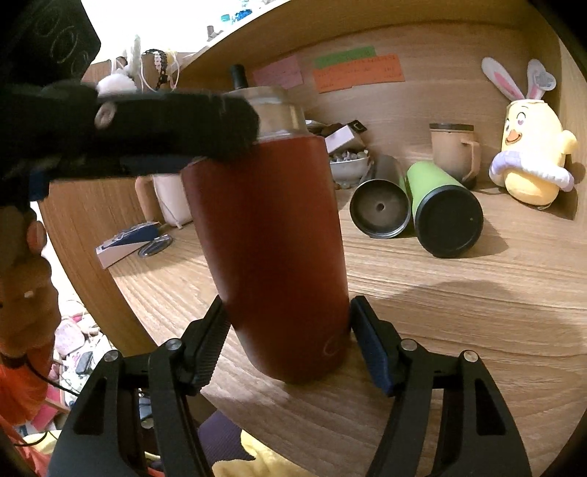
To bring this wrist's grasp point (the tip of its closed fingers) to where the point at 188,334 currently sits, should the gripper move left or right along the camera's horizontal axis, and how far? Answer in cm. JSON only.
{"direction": "left", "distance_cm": 4.3}

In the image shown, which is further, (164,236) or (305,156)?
(164,236)

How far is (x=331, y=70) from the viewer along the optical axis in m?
0.400

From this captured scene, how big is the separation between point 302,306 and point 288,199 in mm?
39

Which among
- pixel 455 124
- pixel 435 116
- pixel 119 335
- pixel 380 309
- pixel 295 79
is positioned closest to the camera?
pixel 380 309

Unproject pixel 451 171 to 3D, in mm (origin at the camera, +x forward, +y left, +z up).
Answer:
(299, -275, 123)

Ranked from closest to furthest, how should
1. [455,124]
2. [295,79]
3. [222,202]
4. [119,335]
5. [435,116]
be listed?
[222,202], [455,124], [435,116], [119,335], [295,79]

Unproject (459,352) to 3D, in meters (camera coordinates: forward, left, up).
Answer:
(0.090, -0.096, -0.062)

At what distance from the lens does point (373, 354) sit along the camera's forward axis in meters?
0.076

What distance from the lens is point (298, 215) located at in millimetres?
73

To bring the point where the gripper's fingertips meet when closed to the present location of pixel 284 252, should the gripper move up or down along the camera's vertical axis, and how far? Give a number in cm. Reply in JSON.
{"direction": "up", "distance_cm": 3.4}

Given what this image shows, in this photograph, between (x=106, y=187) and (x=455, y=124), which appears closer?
(x=455, y=124)

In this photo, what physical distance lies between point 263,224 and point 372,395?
9.6 cm

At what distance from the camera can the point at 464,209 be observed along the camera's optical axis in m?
0.143

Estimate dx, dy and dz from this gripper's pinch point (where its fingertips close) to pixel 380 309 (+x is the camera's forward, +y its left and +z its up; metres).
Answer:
(0.011, -0.060, -0.008)

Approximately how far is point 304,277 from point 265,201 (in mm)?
30

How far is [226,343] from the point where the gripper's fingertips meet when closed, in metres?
0.056

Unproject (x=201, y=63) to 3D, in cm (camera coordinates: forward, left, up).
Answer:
(35.9, 19.7, 40.4)

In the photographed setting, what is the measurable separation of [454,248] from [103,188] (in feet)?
1.880

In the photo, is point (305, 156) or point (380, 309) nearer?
point (305, 156)

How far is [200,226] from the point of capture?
8.0 cm

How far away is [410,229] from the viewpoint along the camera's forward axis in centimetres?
22.9

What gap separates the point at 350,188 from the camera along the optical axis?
0.420 metres

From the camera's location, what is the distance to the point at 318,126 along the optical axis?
427mm

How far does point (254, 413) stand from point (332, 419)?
39 millimetres

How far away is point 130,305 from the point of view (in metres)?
0.200

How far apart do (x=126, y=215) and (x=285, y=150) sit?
487mm
